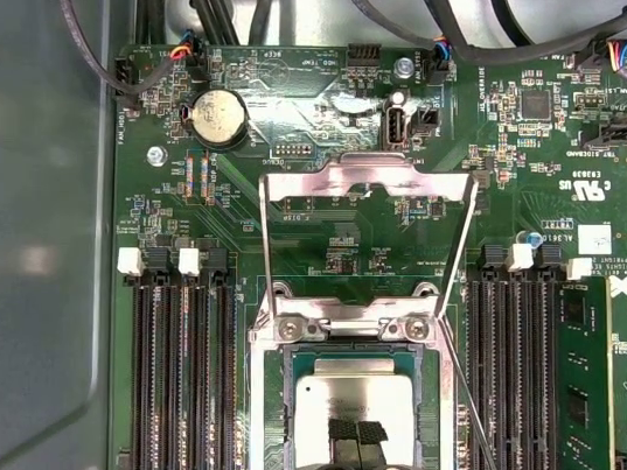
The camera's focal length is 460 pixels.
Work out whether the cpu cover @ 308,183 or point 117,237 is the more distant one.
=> Point 117,237.
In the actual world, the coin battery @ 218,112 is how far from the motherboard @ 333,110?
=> 4.3 cm.
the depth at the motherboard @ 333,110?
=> 17.9 cm.
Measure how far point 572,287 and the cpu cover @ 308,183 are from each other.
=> 10.2 cm.
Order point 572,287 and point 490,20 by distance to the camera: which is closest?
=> Point 572,287.
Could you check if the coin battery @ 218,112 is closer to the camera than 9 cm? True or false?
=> False.
